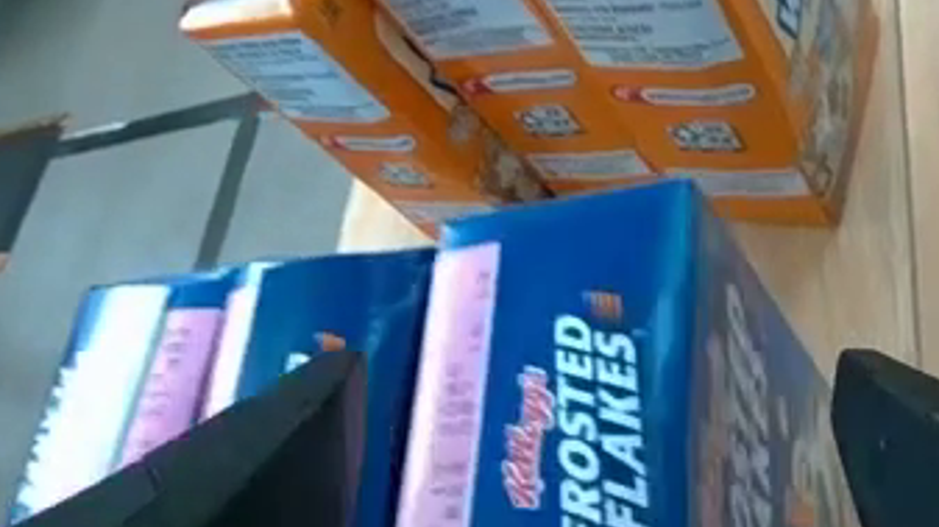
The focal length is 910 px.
Find: distance between gripper tips and the blue cereal box at (335,302). 5 cm
